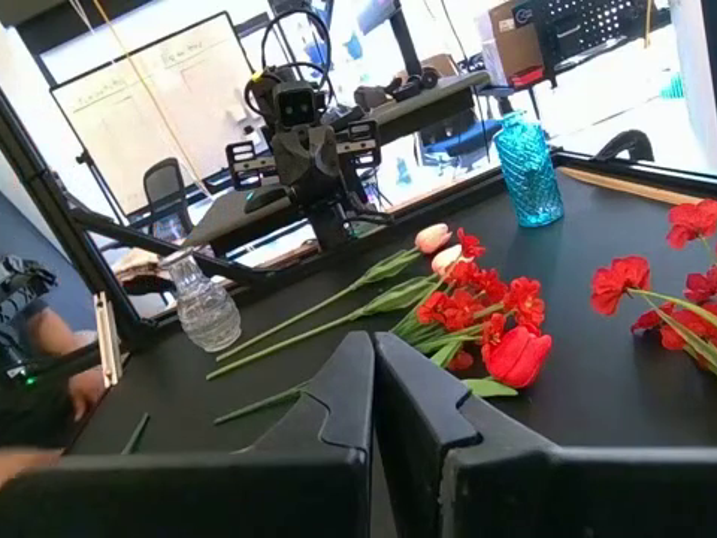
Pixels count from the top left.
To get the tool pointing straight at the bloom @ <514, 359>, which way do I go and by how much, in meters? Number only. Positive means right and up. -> (+0.114, -0.120)
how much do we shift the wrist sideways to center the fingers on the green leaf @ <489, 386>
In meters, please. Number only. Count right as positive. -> +0.101
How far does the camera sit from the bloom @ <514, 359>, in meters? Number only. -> 0.335
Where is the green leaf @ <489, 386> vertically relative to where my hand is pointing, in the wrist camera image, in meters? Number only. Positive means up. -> -0.145
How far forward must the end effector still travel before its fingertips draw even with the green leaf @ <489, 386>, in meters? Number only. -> 0.201
